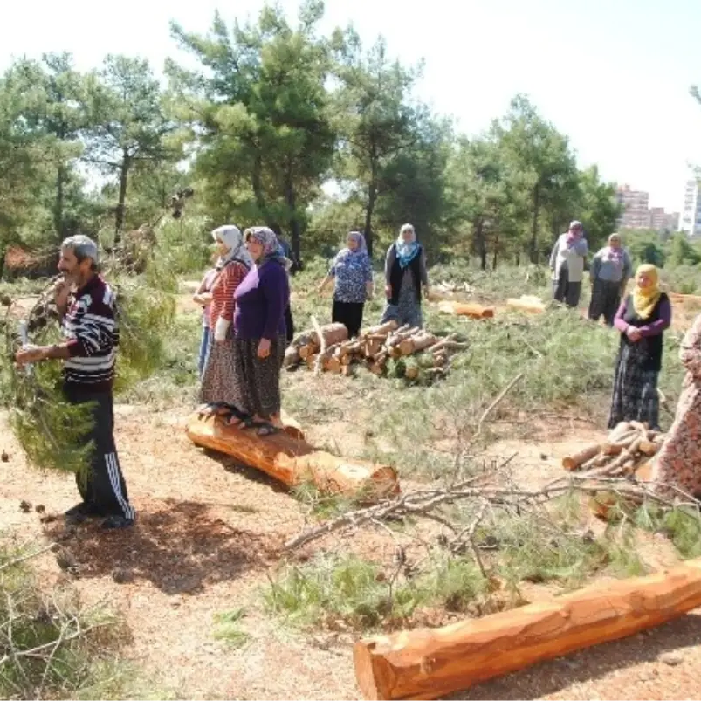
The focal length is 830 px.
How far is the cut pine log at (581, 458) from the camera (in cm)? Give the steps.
Opposite edges: (562, 466), (602, 447)
Physical size ~ 33.7 cm
Size in the image = sqrt((602 - 562)**2 + (466 - 447)**2) = 44 px
Distance = focal length * physical size / size in the image = 830 * 33.7 / 44 = 635.7 cm
